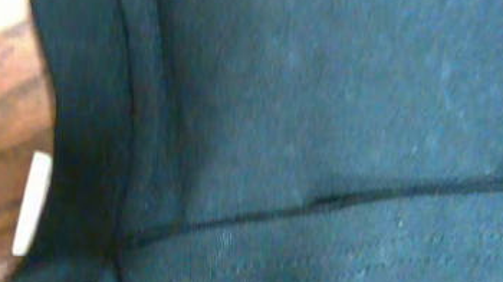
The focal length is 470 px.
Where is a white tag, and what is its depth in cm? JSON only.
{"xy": [30, 203], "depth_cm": 11.9}
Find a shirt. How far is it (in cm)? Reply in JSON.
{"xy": [380, 150], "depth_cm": 12.7}
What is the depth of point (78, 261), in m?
0.123
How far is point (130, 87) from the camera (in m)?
0.117
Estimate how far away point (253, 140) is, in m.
0.122
